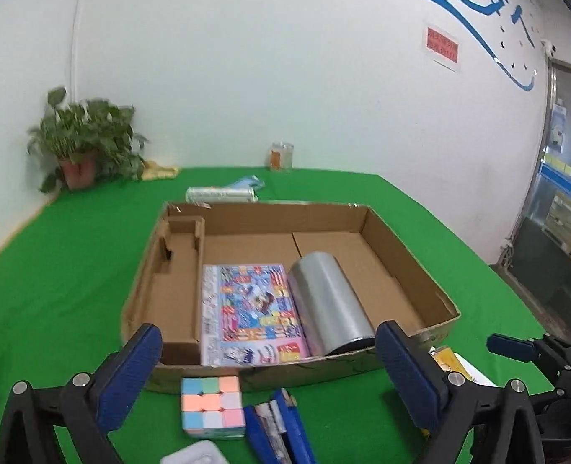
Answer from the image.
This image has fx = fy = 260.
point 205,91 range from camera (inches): 31.7
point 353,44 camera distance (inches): 32.2
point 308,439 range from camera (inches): 8.3
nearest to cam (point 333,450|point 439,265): point 333,450
